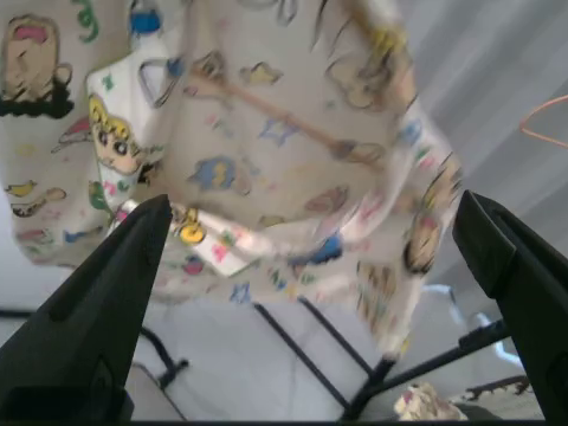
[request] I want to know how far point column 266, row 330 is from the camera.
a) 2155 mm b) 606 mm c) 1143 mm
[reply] c)
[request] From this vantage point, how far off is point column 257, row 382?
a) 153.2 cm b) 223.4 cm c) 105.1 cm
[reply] c)
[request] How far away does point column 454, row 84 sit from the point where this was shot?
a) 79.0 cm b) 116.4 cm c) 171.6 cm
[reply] b)
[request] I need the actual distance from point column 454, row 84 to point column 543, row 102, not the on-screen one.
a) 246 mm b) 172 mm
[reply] a)
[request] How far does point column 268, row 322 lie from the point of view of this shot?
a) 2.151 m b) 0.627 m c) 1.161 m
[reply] c)
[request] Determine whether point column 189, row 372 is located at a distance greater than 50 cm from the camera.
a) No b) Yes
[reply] b)
